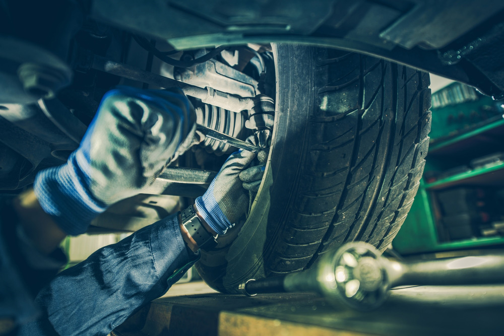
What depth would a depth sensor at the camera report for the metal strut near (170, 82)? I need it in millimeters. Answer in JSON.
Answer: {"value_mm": 405}
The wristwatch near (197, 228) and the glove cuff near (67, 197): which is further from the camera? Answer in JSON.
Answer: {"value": "wristwatch"}
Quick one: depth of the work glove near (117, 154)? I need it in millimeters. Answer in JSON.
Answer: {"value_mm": 289}
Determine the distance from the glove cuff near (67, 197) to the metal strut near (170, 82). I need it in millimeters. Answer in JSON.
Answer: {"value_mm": 198}
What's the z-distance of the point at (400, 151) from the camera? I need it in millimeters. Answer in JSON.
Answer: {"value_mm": 378}
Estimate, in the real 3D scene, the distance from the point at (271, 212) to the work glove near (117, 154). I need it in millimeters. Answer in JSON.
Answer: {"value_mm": 191}
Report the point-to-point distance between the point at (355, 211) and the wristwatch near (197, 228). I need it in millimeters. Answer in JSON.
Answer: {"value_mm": 217}
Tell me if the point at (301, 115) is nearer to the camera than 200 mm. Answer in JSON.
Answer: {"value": false}
